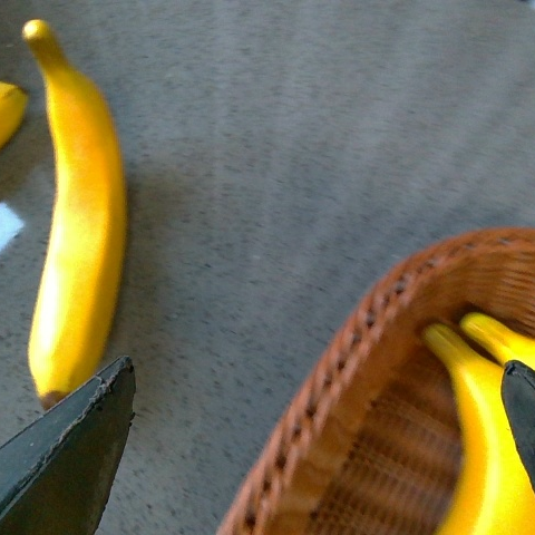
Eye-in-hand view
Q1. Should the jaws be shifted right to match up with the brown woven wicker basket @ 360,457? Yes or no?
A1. Yes.

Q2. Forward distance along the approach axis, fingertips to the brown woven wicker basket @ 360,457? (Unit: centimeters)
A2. Roughly 8.1 centimeters.

